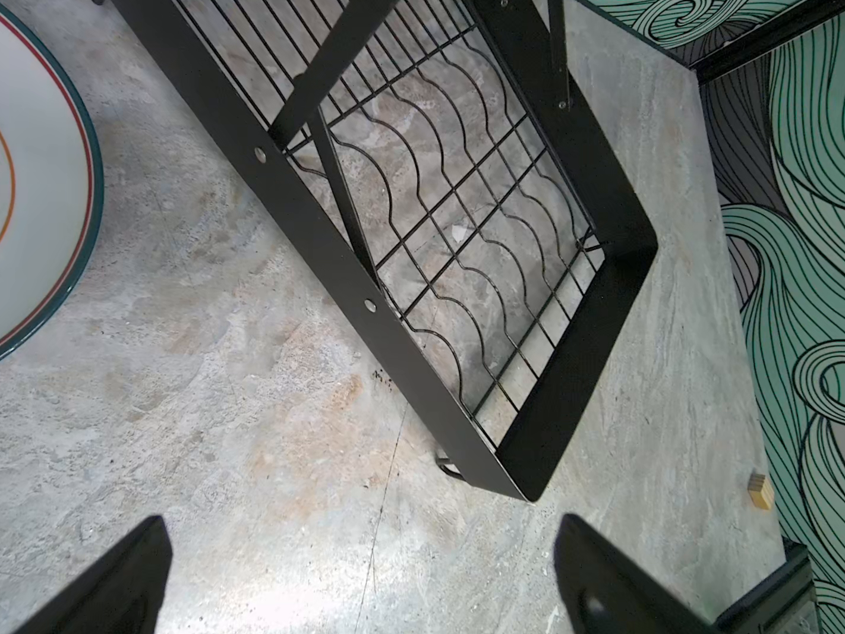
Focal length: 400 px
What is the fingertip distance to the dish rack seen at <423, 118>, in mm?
298

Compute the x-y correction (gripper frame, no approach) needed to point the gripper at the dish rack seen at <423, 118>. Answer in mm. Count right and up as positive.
(53, 67)

